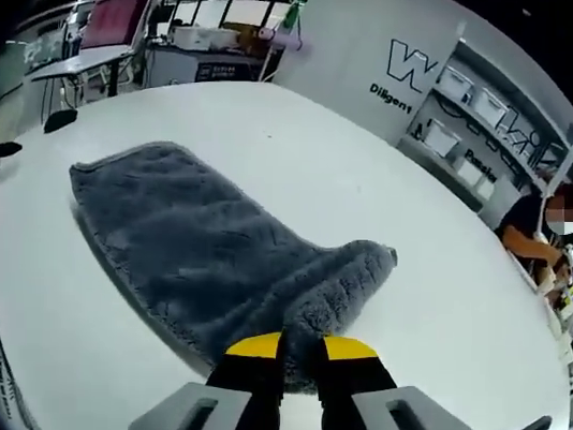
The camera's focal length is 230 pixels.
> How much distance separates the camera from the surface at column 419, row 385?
0.175m
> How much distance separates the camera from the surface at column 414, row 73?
1.754m
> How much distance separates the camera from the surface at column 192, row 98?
0.567m
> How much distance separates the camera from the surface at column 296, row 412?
0.139m
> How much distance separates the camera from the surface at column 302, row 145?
0.520m
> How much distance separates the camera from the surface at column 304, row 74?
2.332m
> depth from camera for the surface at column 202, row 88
0.662m
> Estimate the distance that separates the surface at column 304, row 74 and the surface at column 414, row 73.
1.277m
